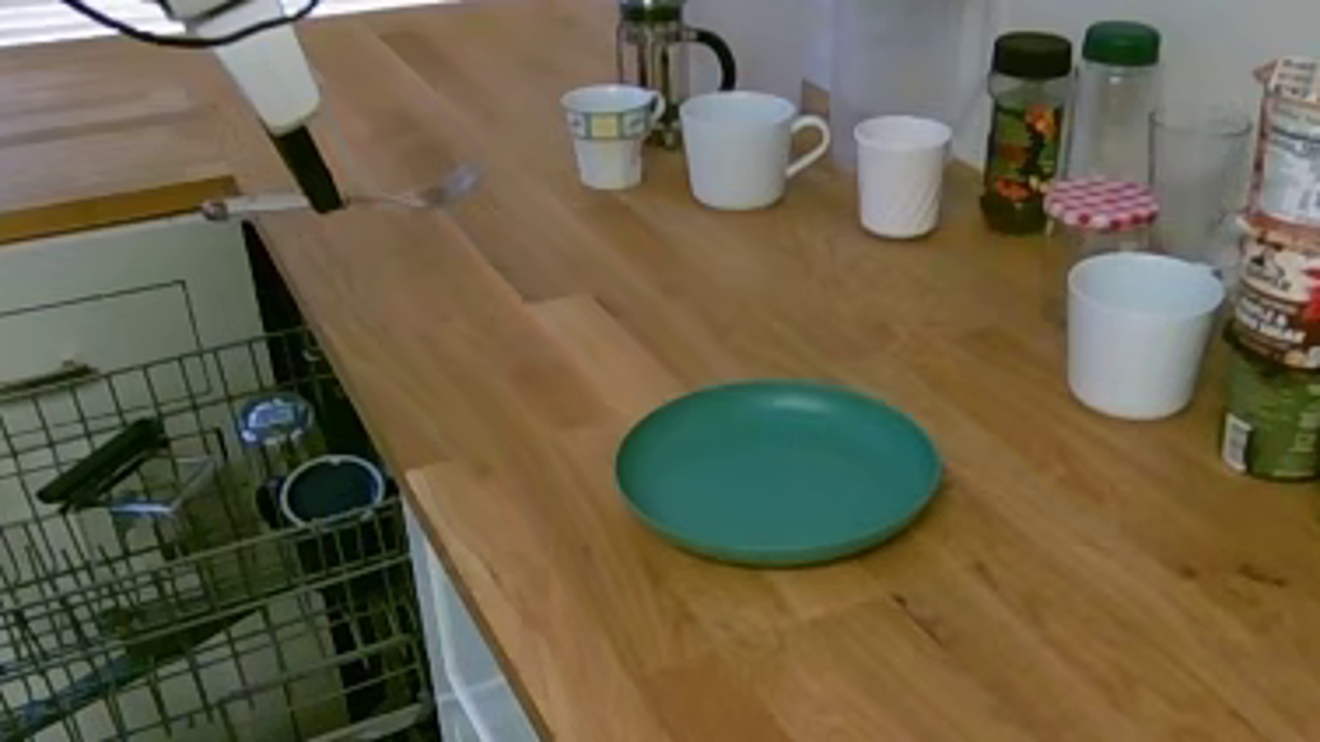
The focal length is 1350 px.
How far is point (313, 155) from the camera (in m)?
0.925
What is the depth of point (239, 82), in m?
0.797
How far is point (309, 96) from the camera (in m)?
0.821
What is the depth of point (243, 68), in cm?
79.5
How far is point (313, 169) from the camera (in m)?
0.932
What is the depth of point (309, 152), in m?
0.922
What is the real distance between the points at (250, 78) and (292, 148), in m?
0.116
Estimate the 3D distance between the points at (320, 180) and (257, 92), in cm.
13.7
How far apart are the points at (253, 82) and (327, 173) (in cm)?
14.1
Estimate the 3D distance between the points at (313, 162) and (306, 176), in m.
0.011
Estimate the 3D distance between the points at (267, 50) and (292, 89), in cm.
2.6
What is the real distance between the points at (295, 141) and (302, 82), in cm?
10.4
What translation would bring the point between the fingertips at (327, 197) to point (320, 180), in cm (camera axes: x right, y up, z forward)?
0.2, 0.7, -2.2
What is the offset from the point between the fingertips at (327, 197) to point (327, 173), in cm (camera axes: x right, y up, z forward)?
0.7, 1.2, -2.2
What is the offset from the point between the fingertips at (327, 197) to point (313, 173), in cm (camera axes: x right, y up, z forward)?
0.0, 1.1, -2.8
